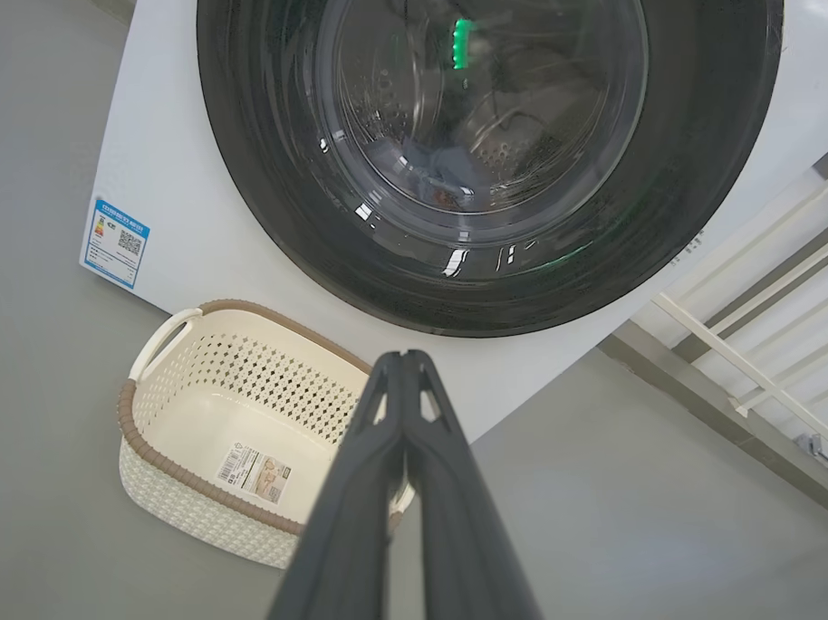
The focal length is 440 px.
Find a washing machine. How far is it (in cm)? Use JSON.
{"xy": [431, 155], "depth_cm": 45.0}
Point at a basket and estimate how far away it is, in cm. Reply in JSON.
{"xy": [242, 390], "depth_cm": 55.2}
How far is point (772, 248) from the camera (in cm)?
127.9
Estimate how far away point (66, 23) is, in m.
0.858
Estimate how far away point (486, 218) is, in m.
0.465
